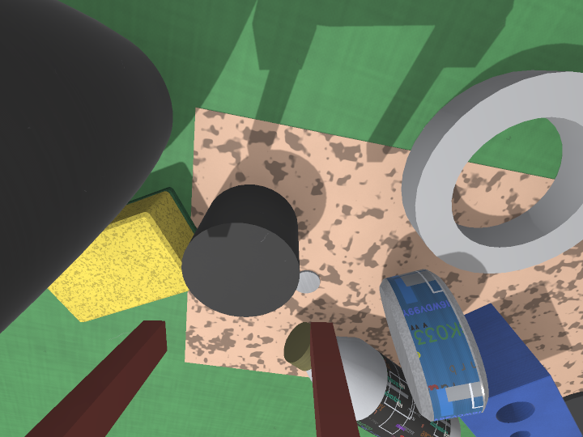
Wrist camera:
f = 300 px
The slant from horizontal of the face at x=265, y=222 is 90 deg.
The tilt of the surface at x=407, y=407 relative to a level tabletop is 47 deg.
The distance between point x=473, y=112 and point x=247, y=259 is 13.3 centimetres.
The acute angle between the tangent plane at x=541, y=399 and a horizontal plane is 0 deg.
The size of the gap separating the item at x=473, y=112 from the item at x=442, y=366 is 1.0 centimetres.
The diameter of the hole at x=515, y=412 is 2.5 centimetres.
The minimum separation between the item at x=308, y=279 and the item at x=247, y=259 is 1.9 centimetres.
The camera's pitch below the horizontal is 62 deg.
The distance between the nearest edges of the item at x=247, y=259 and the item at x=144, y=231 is 0.4 centimetres.
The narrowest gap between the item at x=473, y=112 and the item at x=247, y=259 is 6.9 centimetres.
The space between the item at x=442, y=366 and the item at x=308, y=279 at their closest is 4.2 centimetres.
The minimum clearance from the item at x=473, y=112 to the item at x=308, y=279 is 7.5 centimetres.
